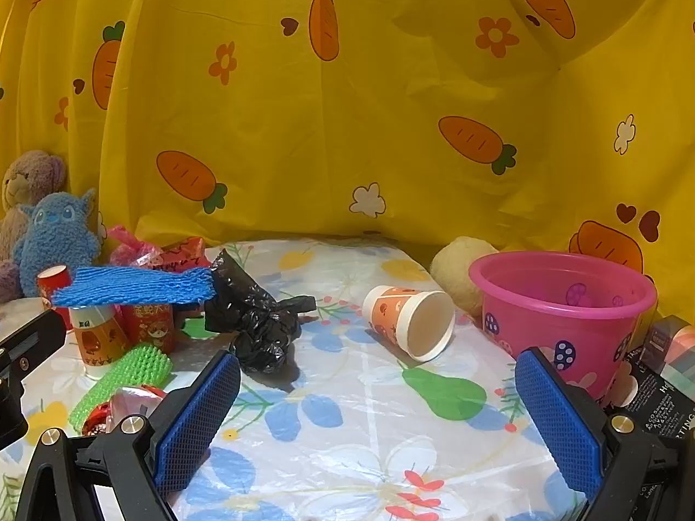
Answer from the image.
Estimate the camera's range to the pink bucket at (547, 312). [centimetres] approximately 27.1 centimetres
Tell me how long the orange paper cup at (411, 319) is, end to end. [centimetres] approximately 9.0 centimetres
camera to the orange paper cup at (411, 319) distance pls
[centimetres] approximately 30.5 centimetres
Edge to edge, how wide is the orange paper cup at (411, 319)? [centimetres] approximately 6.1 centimetres
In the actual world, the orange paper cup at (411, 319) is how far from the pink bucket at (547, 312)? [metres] approximately 0.126 metres
